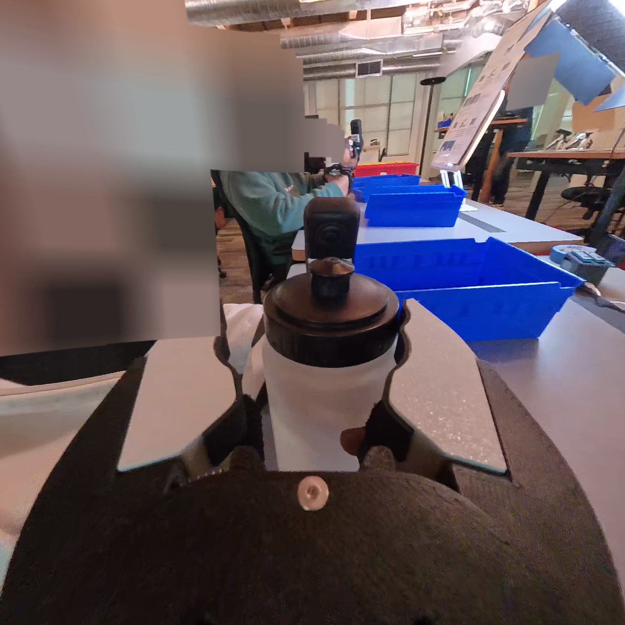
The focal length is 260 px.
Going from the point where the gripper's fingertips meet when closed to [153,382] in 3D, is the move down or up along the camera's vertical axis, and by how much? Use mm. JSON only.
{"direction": "down", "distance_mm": 29}

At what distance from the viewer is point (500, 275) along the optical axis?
490 mm

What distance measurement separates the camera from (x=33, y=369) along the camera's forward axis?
19.5 centimetres

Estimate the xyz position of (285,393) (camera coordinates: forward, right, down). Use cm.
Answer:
(12.3, -1.3, 3.8)

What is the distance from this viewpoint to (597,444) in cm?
26.3

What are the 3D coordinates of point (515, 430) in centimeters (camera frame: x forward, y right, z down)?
(6.6, 5.1, 3.0)

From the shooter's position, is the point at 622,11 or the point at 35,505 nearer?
the point at 35,505

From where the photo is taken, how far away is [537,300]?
1.179 ft

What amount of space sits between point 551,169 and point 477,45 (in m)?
4.802

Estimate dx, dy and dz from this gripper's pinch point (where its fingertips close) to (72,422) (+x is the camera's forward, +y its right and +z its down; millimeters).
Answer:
(27, -155, 80)

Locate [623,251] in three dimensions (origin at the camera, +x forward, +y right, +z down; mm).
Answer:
(491, 582, -114)

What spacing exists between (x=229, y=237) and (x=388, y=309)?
13.443ft

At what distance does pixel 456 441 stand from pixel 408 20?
728.5 centimetres

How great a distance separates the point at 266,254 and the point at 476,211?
84.0cm

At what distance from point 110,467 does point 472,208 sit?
126.2 cm

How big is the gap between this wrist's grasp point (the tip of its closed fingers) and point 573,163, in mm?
2870

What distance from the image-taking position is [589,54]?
2.160 feet

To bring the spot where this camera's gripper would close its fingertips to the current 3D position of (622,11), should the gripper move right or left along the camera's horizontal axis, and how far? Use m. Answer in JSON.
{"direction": "right", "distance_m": 0.589}

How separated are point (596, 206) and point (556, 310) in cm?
292.6

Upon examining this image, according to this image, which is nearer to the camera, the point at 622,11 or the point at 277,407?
the point at 277,407

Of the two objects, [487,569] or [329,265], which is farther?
[329,265]

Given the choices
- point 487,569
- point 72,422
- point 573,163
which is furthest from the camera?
point 573,163

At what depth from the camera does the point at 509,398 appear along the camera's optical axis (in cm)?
7.4

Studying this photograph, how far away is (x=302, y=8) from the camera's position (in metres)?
3.400

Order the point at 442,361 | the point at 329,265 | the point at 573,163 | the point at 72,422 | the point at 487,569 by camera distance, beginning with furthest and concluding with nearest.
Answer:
the point at 573,163 > the point at 72,422 > the point at 329,265 > the point at 442,361 > the point at 487,569

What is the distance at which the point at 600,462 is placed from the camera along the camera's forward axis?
249 mm

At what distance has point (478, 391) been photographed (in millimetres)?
76
